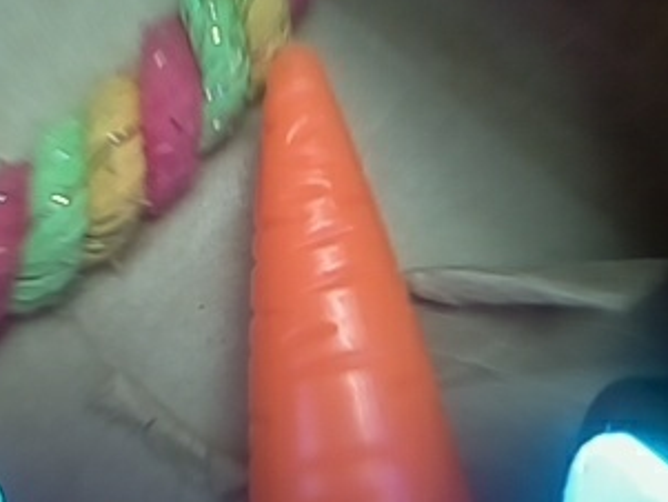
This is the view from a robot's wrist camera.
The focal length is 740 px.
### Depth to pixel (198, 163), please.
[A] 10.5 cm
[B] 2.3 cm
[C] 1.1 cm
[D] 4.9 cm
A

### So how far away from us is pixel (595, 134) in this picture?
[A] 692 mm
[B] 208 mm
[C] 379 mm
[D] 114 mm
D

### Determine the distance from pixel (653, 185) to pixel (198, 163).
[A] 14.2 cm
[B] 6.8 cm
B

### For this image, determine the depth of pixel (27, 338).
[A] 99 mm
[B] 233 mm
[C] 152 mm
A

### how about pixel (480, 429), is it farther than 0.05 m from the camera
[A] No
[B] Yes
B

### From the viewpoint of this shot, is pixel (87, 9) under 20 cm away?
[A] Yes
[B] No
A

